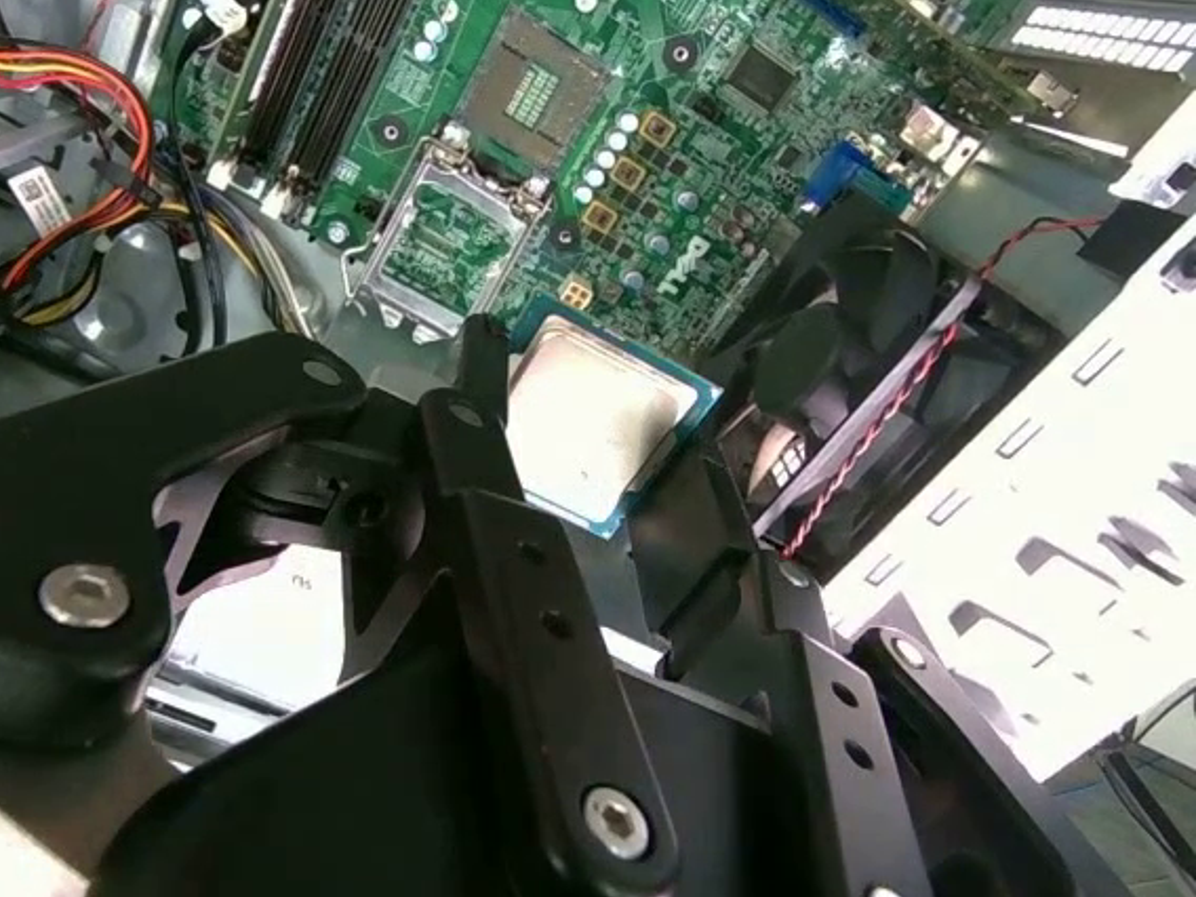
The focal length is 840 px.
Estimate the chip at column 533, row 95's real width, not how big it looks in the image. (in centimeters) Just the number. 4.2
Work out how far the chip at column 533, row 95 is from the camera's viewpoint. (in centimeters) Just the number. 29.4
